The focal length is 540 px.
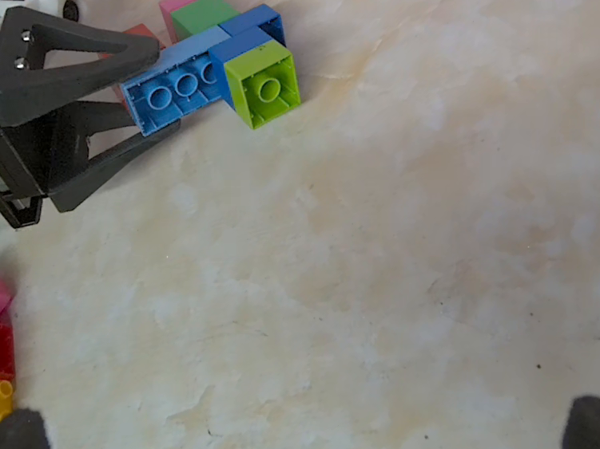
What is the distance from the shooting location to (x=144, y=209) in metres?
0.340

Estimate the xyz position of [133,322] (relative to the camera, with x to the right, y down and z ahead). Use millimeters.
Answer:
(-94, 48, 315)

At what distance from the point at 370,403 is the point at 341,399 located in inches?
0.53

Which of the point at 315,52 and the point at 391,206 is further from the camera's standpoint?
the point at 315,52

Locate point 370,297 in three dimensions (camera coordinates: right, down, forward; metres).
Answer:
(0.033, 0.029, 0.258)

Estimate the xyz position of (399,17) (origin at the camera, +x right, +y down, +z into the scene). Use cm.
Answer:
(5.8, -11.4, 29.9)

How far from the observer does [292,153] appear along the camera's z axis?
30.3 centimetres

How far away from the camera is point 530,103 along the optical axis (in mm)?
251

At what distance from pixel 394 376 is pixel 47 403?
0.662ft

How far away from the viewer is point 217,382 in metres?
0.280

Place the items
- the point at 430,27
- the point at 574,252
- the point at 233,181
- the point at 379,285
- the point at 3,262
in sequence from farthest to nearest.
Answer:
the point at 3,262
the point at 233,181
the point at 430,27
the point at 379,285
the point at 574,252

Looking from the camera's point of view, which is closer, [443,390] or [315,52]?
[443,390]

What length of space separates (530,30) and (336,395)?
7.50 inches

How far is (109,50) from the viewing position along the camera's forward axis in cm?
28.1

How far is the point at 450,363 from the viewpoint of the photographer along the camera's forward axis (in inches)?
9.23

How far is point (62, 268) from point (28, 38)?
5.65 inches

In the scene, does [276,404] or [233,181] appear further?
[233,181]

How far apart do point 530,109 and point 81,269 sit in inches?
10.87

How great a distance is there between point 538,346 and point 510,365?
0.013m

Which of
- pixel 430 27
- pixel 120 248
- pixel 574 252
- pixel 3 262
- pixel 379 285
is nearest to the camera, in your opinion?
pixel 574 252

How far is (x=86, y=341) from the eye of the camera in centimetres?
32.6

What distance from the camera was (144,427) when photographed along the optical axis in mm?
291

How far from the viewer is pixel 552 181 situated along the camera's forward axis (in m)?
0.237
